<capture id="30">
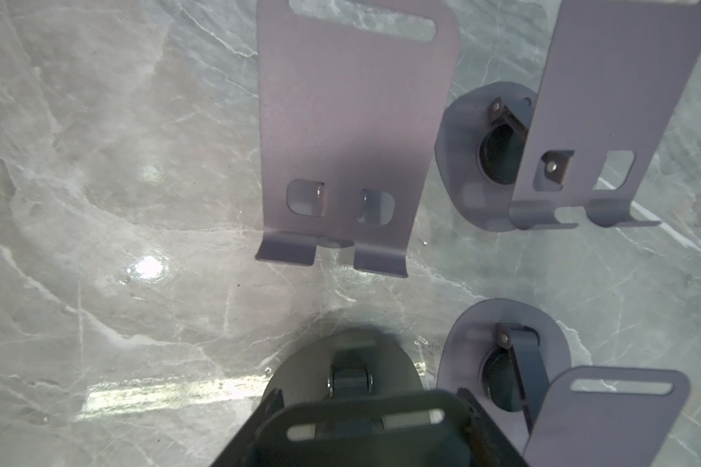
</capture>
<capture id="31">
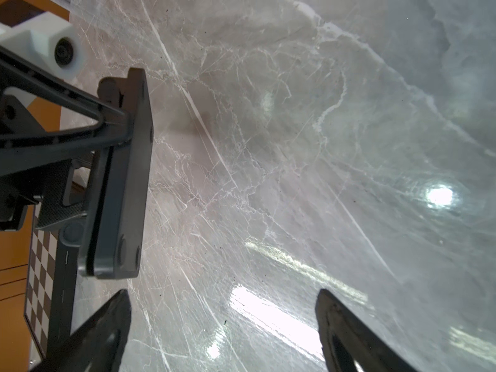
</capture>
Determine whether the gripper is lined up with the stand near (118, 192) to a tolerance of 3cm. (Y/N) N.
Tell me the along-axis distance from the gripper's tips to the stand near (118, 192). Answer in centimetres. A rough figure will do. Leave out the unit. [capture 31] 2
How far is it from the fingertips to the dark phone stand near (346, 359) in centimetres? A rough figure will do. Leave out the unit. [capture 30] 6
